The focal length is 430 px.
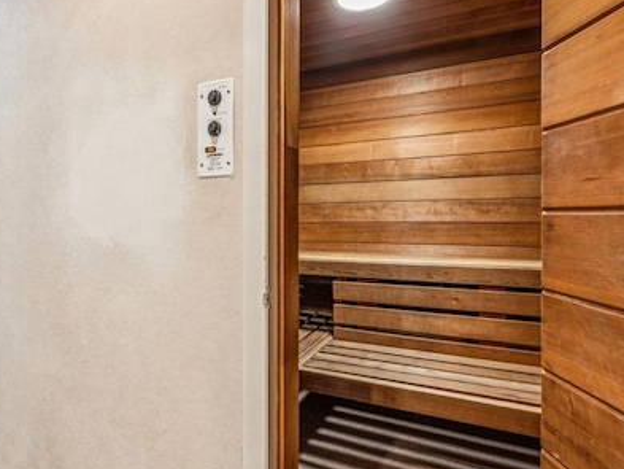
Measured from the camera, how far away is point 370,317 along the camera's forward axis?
7.89 feet

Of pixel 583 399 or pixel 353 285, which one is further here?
pixel 353 285

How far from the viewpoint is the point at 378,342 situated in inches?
94.8

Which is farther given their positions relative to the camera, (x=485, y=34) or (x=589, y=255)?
(x=485, y=34)

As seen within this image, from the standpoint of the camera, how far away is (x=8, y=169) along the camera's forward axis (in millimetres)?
1479

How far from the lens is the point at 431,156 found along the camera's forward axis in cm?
277

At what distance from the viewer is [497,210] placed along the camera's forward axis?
104 inches

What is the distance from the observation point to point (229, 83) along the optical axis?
1.07 m

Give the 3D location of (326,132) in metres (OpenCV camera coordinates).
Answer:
(0.09, -0.73, 3.09)

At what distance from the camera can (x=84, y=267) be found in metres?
1.32

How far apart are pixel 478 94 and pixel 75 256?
238 cm

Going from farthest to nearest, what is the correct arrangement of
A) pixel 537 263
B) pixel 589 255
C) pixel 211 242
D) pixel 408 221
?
pixel 408 221 → pixel 537 263 → pixel 211 242 → pixel 589 255

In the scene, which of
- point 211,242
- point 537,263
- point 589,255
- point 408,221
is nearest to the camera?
point 589,255

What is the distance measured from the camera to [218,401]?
3.69 feet

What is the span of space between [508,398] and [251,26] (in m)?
1.69

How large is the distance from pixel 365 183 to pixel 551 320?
1.98 meters

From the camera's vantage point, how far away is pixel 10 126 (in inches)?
57.8

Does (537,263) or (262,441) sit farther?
(537,263)

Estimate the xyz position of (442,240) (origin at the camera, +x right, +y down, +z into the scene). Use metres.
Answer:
(0.77, 0.03, 2.76)

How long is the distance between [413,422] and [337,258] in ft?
3.28

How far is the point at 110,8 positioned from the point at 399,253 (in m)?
2.14

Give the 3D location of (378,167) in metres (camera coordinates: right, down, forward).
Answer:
(0.42, -0.44, 2.90)

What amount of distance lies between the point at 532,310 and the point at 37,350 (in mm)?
2125
